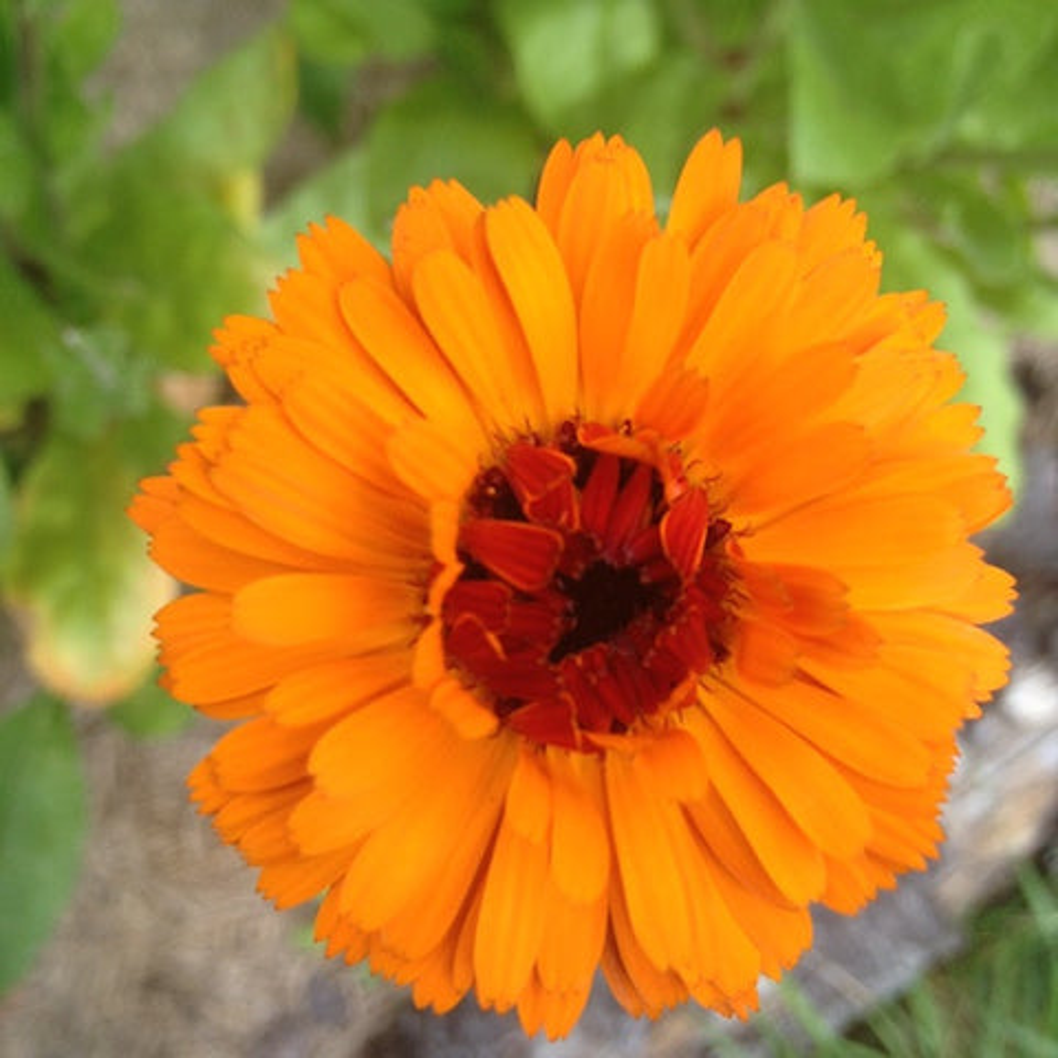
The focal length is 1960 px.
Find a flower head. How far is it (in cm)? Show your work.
Location: (585, 583)
Opposite edges: (393, 973), (776, 186)
Size in pixels = sqrt((776 - 393)^2 + (973 - 186)^2) = 875 px
True size ≈ 6.2 cm
Distance from the camera = focal length * true size / size in pixels = 1960 * 6.2 / 875 = 13.9 cm
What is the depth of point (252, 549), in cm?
13.6
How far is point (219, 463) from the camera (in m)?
0.133
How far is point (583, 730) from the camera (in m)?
0.137
